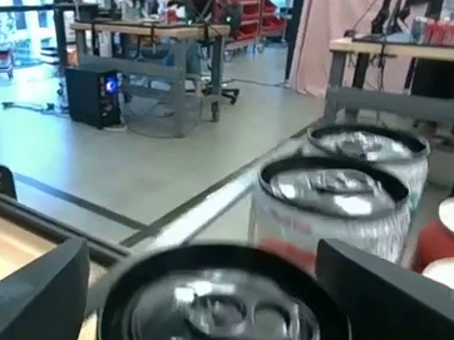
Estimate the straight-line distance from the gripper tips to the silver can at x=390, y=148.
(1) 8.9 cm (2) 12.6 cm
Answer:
2
